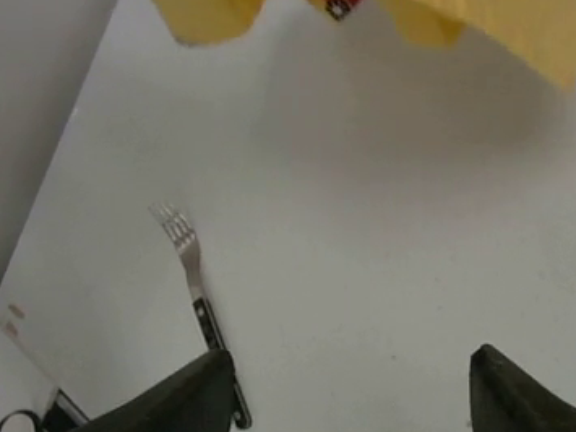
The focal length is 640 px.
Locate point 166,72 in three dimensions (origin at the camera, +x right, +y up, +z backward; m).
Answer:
(-0.112, 0.134, -0.640)

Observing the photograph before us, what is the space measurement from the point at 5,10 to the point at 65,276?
260 mm

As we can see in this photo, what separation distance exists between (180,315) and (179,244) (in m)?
0.063

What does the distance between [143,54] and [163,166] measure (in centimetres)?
12.5

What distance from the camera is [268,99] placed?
1.812ft

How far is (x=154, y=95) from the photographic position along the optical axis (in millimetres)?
643

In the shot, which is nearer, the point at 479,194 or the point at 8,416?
the point at 479,194

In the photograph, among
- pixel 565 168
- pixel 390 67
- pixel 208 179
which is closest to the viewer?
pixel 565 168

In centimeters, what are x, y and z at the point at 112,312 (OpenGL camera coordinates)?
(-16.3, -9.2, -62.2)

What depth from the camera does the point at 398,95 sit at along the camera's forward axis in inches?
18.66

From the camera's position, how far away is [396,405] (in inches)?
16.83

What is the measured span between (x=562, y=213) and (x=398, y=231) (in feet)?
0.378

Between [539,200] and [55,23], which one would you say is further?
[55,23]

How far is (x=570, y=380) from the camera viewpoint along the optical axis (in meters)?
0.361

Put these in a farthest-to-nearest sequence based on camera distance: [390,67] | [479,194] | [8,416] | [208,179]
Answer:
[8,416] > [208,179] > [390,67] > [479,194]

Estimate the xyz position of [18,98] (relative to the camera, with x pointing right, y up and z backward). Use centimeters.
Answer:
(-27.4, 11.9, -71.1)

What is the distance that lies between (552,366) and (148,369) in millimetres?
357

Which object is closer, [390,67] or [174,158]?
[390,67]

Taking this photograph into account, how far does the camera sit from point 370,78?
1.616ft

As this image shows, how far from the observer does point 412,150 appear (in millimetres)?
457

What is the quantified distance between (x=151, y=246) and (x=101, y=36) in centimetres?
26.6

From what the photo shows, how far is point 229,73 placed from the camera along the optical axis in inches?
23.10

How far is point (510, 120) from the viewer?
41.7 cm
